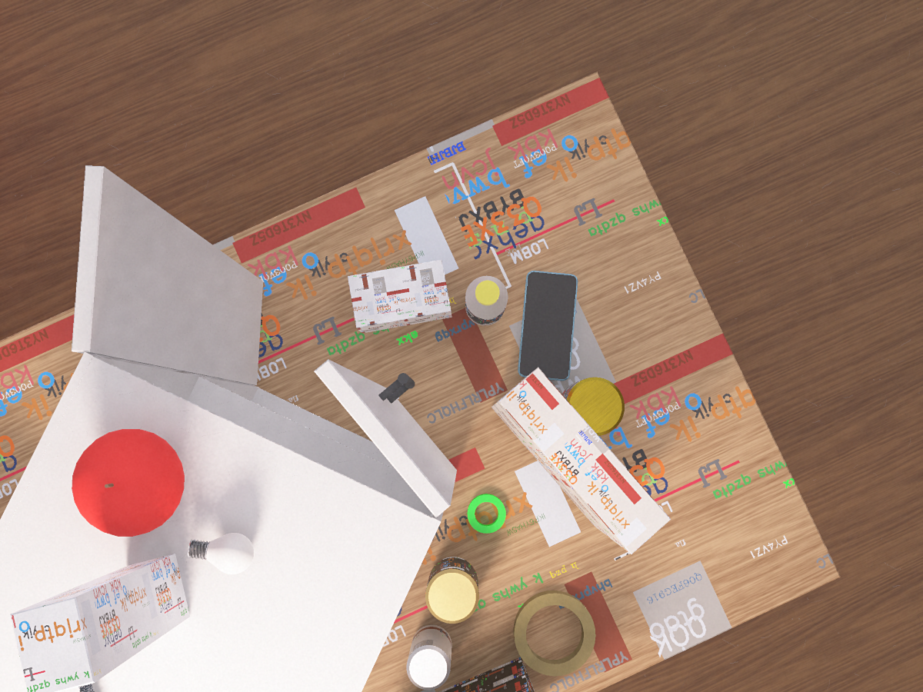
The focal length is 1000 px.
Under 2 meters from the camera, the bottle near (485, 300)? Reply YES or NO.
YES
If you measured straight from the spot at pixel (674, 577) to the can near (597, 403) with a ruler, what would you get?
I get 0.28 meters.
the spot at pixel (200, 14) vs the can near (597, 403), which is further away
I'd go with the spot at pixel (200, 14).
